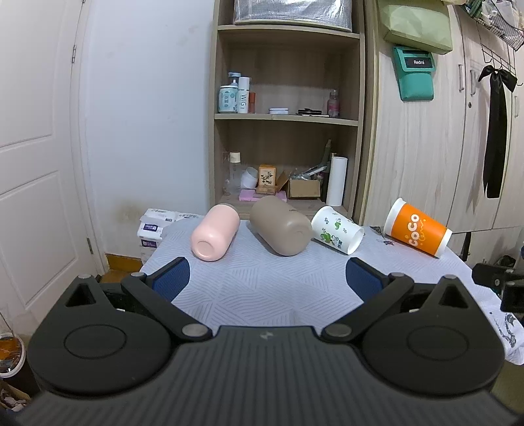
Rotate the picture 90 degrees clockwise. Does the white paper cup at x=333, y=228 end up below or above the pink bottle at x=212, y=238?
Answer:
below
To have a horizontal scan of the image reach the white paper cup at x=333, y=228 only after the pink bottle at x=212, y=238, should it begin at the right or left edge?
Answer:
left
